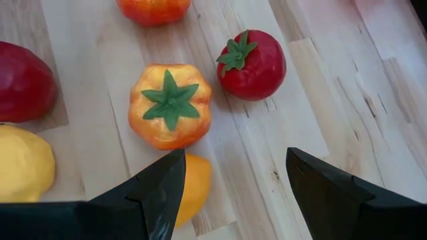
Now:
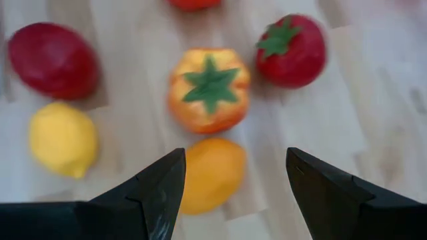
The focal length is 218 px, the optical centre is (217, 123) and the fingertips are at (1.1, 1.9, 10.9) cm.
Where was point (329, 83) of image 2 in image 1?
[289, 93]
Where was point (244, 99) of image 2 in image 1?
[205, 114]
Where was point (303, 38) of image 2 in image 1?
[261, 52]
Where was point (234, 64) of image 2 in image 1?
[194, 80]
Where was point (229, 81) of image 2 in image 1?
[189, 97]
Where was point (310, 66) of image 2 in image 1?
[269, 79]
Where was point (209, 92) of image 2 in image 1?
[170, 108]
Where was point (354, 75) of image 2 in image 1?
[312, 85]
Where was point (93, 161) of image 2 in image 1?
[49, 184]
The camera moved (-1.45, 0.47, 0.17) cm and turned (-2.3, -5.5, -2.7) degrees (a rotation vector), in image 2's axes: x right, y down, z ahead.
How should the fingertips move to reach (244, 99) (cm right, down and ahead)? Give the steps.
Match in image 1: (205, 114)
Lens distortion: small
With the camera's turn undone = (205, 114) rotated by (2.3, 5.5, 2.7) degrees = (227, 105)
Parallax in x = 227 - 244 = -17 px
Pixels from centre = 227 - 217 = 10 px
Depth = (focal length · move right - pixels from centre · move ahead) / parallax = (218 · (-1.45) - 10 · 0.17) / (-17) = (-316.1 - 1.7) / (-17) = -317.8 / (-17) = 18.7 cm
Right of the camera = (x - centre x) · depth / focal length = (244 - 217) · 18.7 / 218 = 2.3 cm
Down from the camera = (y - centre y) · depth / focal length = (99 - 123) · 18.7 / 218 = -2.1 cm
Offset = (right, down, depth) - fingertips = (2.3, -2.1, 18.7) - (1.1, 1.9, 10.9) = (1.2, -4.0, 7.8) cm
Between the fingers? no
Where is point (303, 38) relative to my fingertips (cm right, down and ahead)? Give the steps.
Match in image 1: (261, 52)
Lens distortion: small, but the shift is too small to rely on once the turn is undone
Depth ≈ 18.7 cm
Right of the camera ≈ 7.5 cm
Down from the camera ≈ -7.4 cm
Offset = (right, down, depth) - fingertips = (7.5, -7.4, 18.7) - (1.1, 1.9, 10.9) = (6.4, -9.3, 7.8) cm
Between the fingers? no
